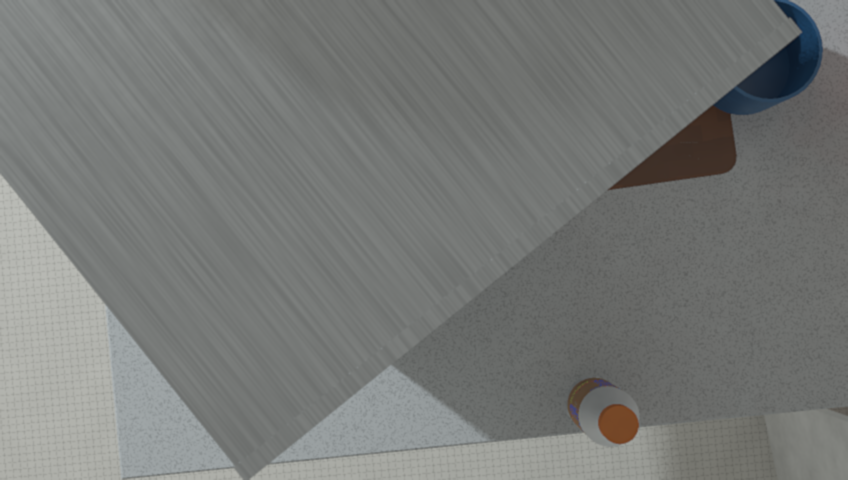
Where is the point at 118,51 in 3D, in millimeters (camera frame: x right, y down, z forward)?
(-98, -60, 353)

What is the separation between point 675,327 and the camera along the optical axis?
1.01 meters

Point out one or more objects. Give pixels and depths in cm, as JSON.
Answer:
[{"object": "bottle", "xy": [602, 411], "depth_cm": 87.4}]

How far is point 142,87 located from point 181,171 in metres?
0.03

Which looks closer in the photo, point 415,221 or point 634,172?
point 415,221

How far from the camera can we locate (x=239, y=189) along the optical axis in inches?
13.85

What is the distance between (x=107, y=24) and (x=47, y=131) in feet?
0.13

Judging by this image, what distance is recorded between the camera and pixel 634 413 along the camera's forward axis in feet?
2.83

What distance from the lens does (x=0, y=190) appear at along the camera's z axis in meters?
1.91

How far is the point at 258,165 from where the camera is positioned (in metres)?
0.35

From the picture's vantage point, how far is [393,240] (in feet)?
1.15

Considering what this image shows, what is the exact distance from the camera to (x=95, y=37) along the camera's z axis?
353mm

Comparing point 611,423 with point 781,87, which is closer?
point 611,423

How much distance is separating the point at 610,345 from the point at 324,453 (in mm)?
278

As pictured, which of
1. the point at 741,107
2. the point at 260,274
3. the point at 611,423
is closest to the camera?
the point at 260,274

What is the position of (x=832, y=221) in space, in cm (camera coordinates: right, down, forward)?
(37.3, -1.7, 100.9)

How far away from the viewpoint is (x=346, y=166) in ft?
1.16

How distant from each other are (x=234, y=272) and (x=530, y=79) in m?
0.11
